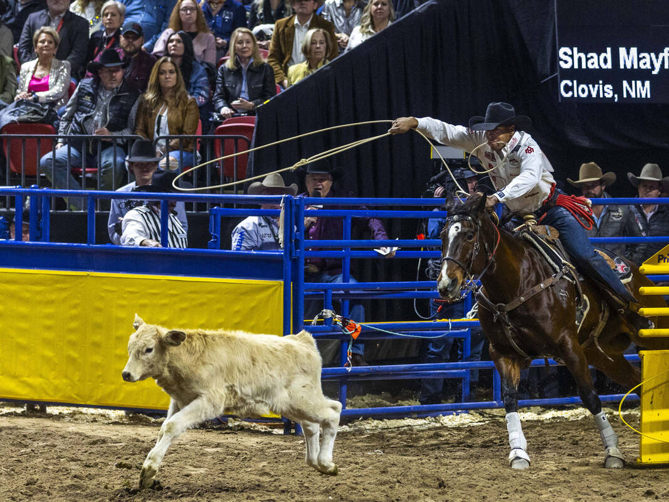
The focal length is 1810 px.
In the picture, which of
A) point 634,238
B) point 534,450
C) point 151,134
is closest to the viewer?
point 534,450

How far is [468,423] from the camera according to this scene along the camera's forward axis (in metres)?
16.2

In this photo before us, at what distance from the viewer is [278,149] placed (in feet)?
60.5

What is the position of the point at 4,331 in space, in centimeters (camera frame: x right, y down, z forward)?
(-285, 69, 1567)

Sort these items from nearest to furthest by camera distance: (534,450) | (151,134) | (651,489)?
(651,489), (534,450), (151,134)

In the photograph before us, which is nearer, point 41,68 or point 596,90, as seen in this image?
point 596,90

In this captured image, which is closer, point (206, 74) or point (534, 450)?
point (534, 450)

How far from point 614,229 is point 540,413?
2122 millimetres

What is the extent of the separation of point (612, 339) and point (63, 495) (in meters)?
5.49

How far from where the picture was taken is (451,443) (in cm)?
1440

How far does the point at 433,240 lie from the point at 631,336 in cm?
193

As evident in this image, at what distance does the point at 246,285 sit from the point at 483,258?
9.86ft

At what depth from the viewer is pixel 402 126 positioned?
526 inches

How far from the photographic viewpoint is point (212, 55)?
921 inches

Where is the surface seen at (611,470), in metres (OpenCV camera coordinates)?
(1.87, 1.48, 12.20)

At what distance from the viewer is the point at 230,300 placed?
48.4 feet

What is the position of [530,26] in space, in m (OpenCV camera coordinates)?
(2.10, -2.41, 19.45)

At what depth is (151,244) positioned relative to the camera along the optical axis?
51.9 ft

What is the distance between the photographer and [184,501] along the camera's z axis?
10.2 m

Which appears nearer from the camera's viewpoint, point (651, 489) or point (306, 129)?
point (651, 489)

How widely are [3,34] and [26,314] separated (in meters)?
10.0

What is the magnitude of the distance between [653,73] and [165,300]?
262 inches

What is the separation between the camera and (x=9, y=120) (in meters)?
22.3
